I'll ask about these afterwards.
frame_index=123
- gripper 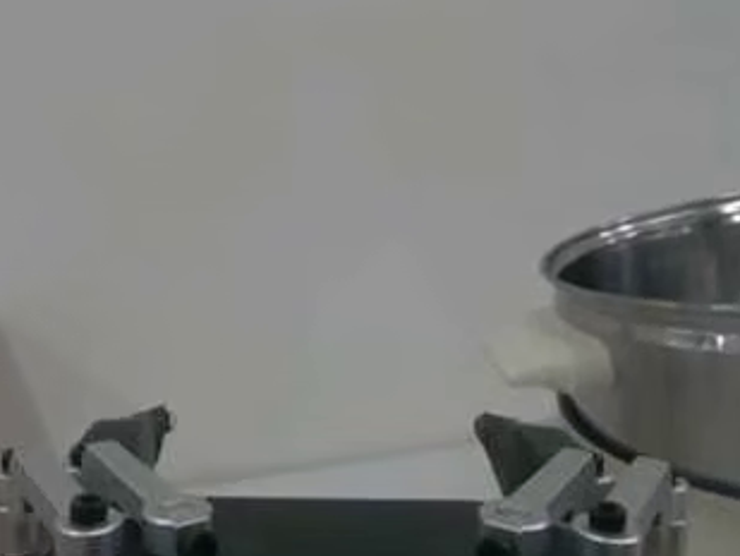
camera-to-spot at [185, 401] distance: 75.6 cm
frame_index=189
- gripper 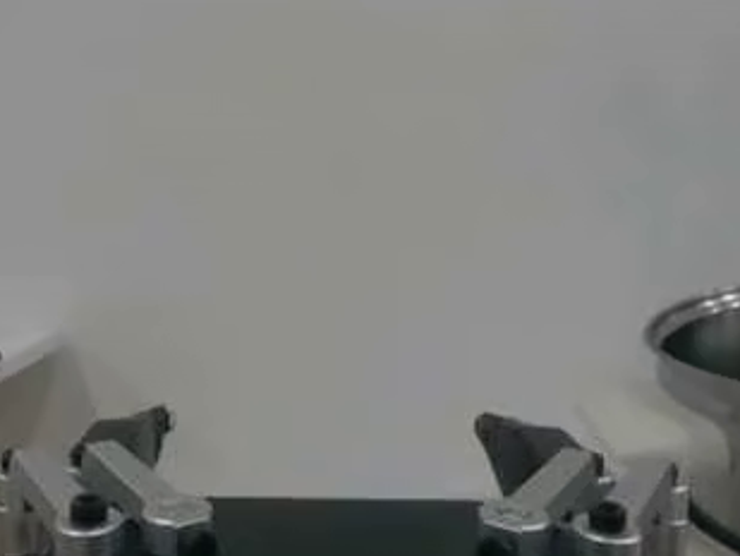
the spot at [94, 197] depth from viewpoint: 75.8 cm
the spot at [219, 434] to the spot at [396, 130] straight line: 33.8 cm
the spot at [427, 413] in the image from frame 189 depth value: 74.7 cm
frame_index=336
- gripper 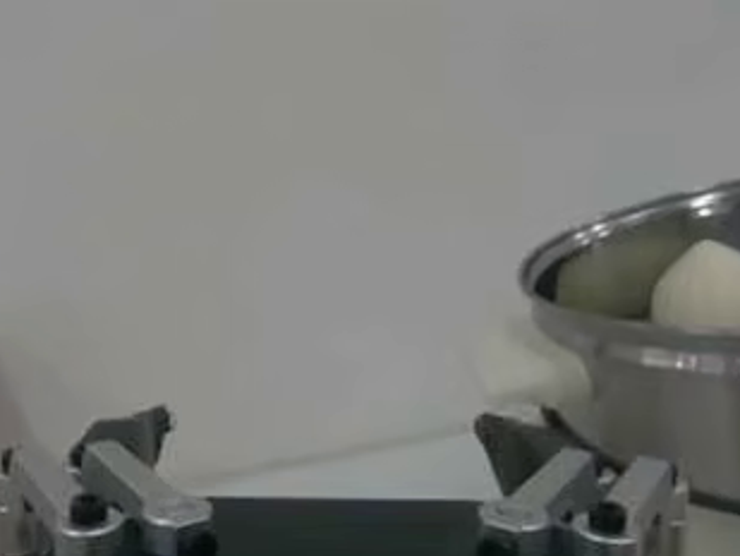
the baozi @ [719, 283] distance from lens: 45.2 cm
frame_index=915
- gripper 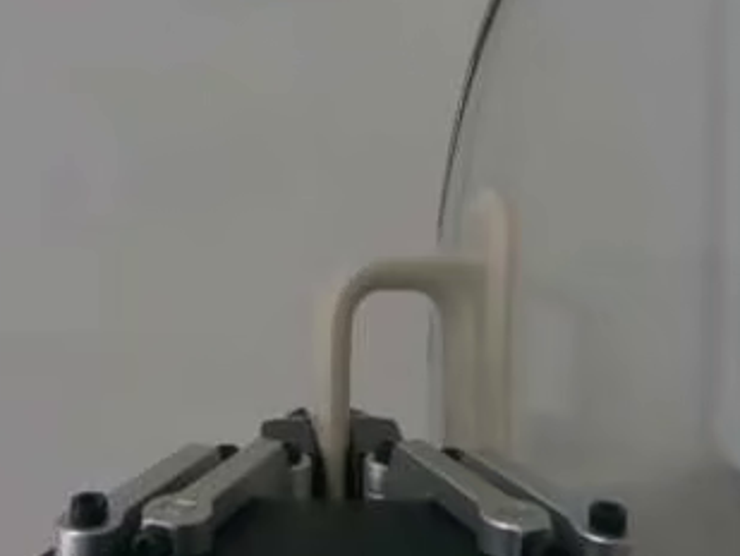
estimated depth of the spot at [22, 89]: 54.2 cm
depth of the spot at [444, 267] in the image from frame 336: 73.6 cm
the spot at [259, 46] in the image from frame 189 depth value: 72.8 cm
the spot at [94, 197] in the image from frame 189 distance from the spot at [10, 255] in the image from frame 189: 11.0 cm
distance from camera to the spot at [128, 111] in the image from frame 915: 55.2 cm
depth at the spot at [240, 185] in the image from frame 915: 56.3 cm
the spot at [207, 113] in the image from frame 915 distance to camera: 55.7 cm
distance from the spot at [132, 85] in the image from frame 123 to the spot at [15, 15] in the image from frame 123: 13.5 cm
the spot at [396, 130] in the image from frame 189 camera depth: 72.3 cm
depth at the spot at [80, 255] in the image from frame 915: 55.5 cm
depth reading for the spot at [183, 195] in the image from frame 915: 56.0 cm
